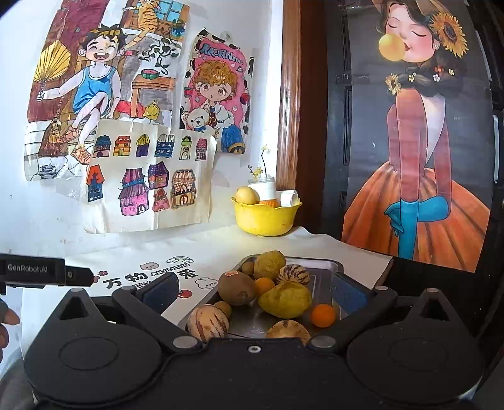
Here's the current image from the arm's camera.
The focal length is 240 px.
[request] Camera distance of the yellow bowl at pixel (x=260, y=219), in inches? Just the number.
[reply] 24.9
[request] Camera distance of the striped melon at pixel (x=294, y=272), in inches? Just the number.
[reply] 14.0
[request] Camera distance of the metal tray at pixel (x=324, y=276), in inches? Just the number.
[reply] 16.7
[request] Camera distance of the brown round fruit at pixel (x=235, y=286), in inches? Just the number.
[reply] 12.6
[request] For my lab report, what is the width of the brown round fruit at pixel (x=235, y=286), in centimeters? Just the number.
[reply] 5.5
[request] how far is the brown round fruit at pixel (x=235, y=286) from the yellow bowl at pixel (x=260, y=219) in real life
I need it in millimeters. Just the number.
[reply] 328
